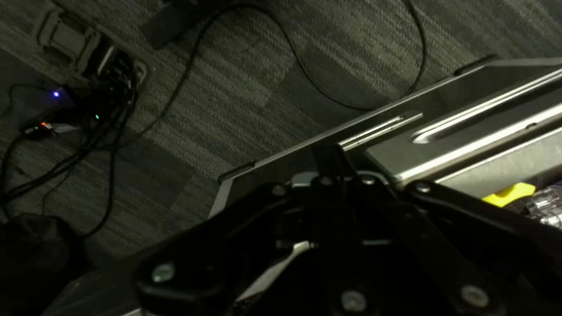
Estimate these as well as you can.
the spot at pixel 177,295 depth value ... 76 mm
